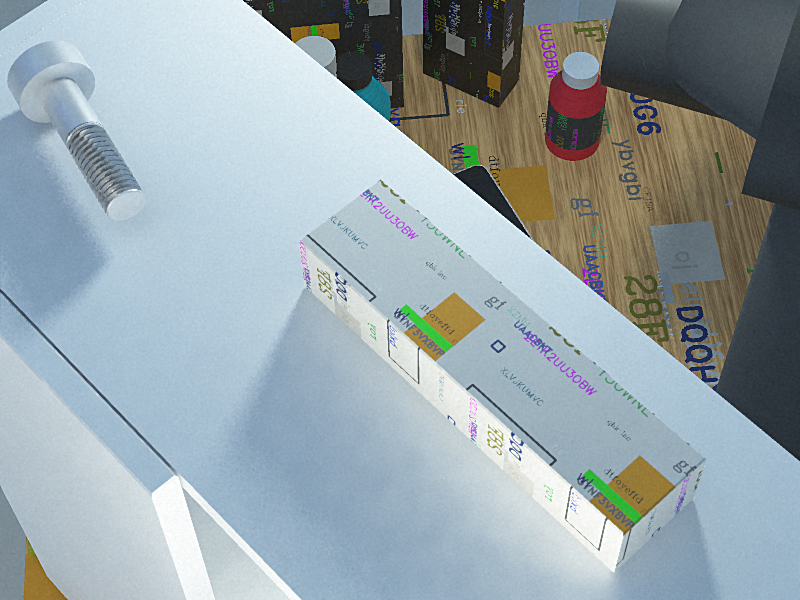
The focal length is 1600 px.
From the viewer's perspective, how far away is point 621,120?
1428 millimetres

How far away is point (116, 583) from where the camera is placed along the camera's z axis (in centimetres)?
92.1

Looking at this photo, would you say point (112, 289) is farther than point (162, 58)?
No

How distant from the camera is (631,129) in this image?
142.2cm

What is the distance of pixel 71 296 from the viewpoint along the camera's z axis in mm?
720

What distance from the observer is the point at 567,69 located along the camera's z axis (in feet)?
4.370

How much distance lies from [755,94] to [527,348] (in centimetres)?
26.8

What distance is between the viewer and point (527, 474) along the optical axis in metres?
0.650

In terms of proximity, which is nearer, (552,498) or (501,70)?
(552,498)

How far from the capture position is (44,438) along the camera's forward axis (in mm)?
792

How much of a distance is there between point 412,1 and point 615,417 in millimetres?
1992

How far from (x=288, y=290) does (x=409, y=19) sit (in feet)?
6.150

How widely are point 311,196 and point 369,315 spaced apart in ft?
0.303

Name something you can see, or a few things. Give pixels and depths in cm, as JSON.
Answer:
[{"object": "box", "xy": [501, 374], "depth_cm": 65.1}, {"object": "bolt", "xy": [64, 103], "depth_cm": 74.3}]

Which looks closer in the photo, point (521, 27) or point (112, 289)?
point (112, 289)

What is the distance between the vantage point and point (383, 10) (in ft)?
4.363

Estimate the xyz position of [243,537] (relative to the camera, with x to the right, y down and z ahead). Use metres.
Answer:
(-0.064, 0.097, 0.655)

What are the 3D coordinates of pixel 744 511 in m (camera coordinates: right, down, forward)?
(0.142, 0.087, 0.658)
